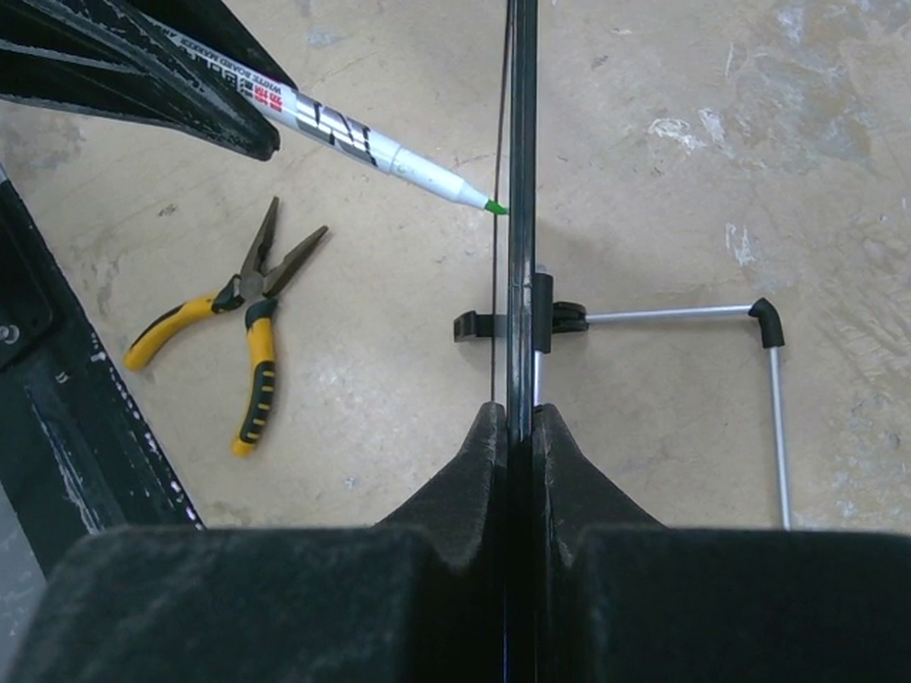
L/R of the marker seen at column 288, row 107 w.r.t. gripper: left
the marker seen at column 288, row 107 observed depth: 17.1 cm
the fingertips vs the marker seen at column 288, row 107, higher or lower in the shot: lower
